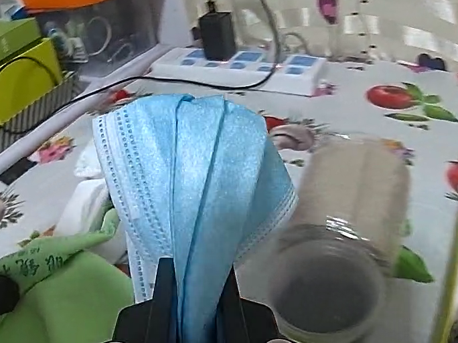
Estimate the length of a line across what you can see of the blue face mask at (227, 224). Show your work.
Real span ≈ 5.3 cm
Endpoints: (127, 253), (293, 206)
Span in the image = sqrt((293 - 127)^2 + (253 - 206)^2) = 173 px
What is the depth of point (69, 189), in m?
0.433
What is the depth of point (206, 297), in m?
0.096
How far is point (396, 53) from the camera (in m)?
0.542
